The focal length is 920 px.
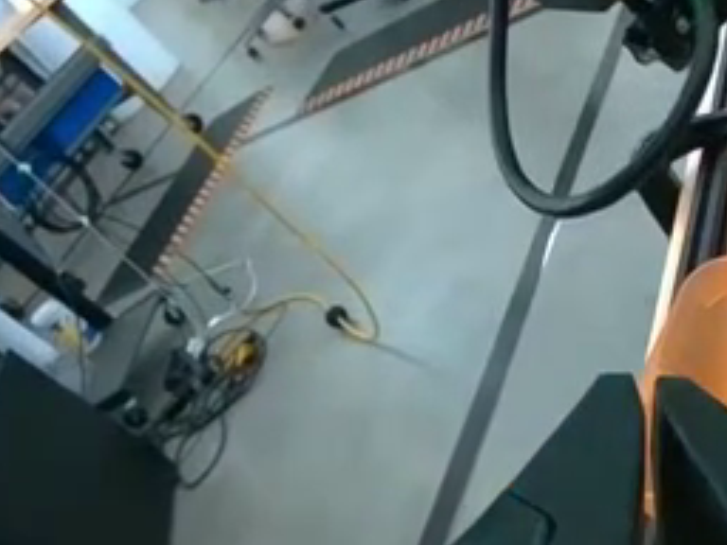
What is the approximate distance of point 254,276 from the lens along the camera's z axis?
132.19 inches

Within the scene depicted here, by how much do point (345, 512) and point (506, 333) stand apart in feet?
1.757

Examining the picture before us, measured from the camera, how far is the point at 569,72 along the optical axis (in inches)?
111.24

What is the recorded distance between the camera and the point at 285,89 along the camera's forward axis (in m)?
4.667

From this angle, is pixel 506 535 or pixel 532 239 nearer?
pixel 506 535

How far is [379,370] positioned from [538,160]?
2.472 feet

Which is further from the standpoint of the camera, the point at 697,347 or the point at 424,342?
the point at 424,342

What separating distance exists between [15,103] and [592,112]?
2.579 meters

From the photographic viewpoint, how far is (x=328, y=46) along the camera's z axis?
15.437 ft

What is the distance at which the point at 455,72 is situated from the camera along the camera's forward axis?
343.1 cm

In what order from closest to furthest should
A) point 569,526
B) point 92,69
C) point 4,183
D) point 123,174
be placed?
1. point 569,526
2. point 4,183
3. point 92,69
4. point 123,174

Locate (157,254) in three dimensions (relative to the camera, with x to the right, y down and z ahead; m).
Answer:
(-0.816, -0.079, 4.048)

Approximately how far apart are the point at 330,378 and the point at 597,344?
879mm

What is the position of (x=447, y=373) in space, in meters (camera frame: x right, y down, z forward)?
(0.203, 0.238, 2.188)

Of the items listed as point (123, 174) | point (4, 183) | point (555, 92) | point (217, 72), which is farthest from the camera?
point (217, 72)

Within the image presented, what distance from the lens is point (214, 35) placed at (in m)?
5.719

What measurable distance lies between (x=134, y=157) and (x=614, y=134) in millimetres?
3071

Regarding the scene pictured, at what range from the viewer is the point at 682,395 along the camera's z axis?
0.307ft

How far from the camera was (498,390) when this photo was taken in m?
2.012

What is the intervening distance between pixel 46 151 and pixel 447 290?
229.3 centimetres

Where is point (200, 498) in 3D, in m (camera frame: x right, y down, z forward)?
(-0.412, 0.594, 2.580)

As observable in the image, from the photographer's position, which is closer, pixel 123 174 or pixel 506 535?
pixel 506 535

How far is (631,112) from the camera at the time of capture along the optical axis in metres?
2.410
